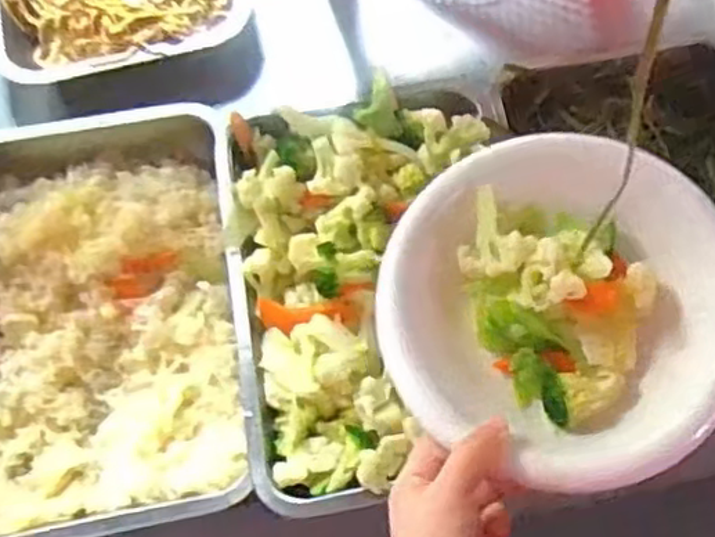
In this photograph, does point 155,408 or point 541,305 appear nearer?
point 541,305

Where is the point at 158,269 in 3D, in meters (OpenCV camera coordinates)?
(-0.138, 0.001, 0.625)

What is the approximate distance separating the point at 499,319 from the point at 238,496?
205 mm

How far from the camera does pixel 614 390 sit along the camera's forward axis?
1.485 ft

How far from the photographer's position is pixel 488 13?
0.71 metres

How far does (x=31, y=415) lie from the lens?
604 millimetres

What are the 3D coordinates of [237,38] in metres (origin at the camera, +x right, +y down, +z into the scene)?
(-0.093, -0.186, 0.706)

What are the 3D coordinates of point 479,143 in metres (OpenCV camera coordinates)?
(0.088, -0.090, 0.591)

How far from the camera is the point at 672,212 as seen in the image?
0.48 m

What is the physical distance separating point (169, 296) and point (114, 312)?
3.8 cm

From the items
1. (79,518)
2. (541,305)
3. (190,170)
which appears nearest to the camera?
(541,305)

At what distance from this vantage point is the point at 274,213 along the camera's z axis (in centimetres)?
59.9

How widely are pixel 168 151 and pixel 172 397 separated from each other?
0.667 ft

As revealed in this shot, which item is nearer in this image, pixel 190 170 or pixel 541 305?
pixel 541 305

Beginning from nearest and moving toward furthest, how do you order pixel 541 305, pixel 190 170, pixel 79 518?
pixel 541 305
pixel 79 518
pixel 190 170

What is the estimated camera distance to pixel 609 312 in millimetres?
467

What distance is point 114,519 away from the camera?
1.799ft

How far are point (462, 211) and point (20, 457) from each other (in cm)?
34.0

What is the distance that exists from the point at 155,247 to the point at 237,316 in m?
0.09

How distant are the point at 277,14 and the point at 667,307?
468 mm

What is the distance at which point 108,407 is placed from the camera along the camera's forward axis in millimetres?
609

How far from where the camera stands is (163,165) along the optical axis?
2.183ft
